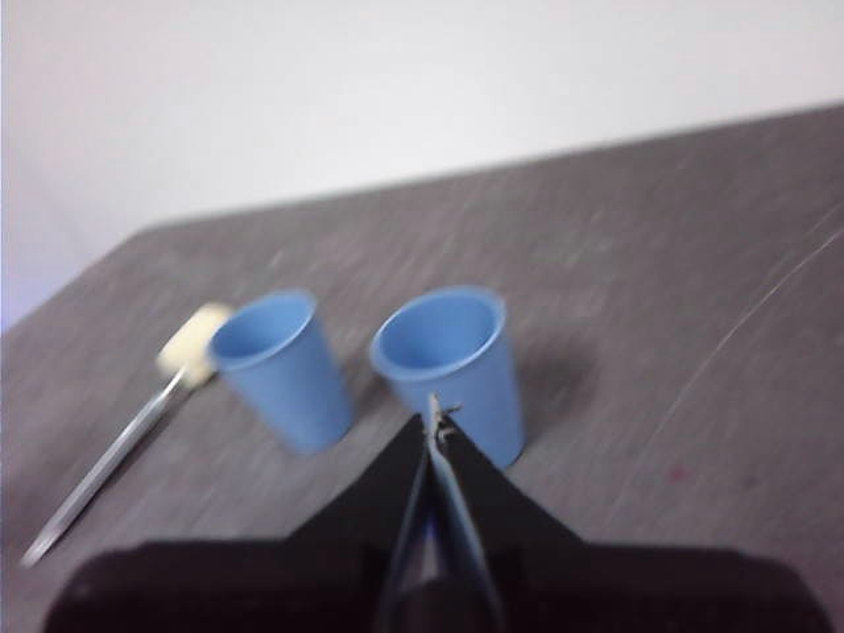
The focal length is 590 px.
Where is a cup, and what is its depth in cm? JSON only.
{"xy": [271, 355], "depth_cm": 39.6}
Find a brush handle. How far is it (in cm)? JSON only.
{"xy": [150, 412], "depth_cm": 56.1}
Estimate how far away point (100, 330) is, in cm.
77.7
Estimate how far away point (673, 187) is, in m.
0.605
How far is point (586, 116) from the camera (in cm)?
72.9
